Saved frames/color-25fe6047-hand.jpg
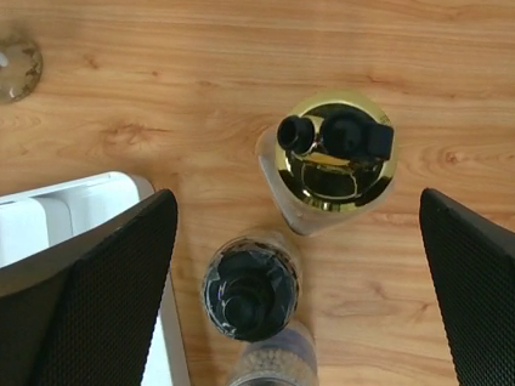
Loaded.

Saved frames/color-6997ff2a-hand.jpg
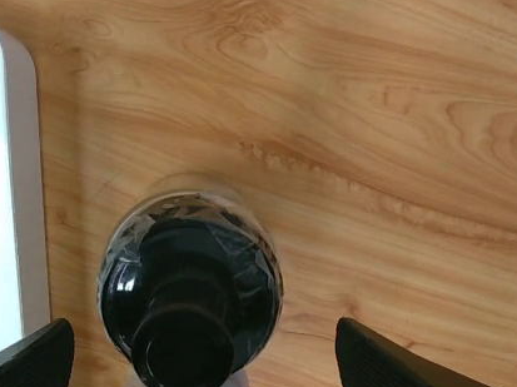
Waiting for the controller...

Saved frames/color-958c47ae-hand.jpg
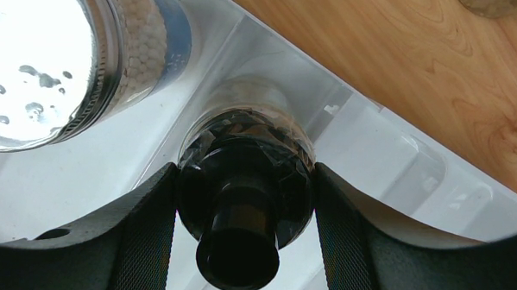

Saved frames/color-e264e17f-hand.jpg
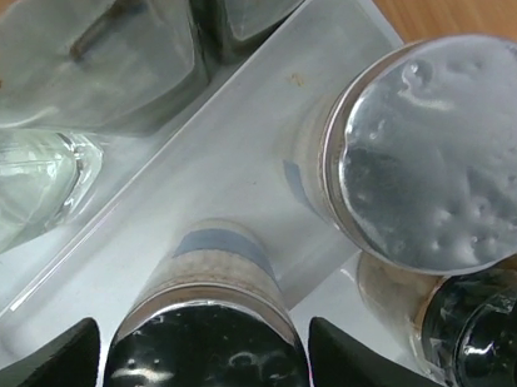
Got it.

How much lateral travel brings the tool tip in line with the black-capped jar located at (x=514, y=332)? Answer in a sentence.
To be in line with the black-capped jar located at (x=514, y=332), the fingertips should slide 10.1 centimeters right.

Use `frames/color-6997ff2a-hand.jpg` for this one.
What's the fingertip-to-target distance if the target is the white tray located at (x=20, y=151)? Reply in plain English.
Distance from the fingertips to the white tray located at (x=20, y=151): 12.2 centimeters.

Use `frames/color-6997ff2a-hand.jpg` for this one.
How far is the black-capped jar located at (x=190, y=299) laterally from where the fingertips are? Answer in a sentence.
I need to move sideways to line up with the black-capped jar located at (x=190, y=299), and the move is 0.3 centimeters left.

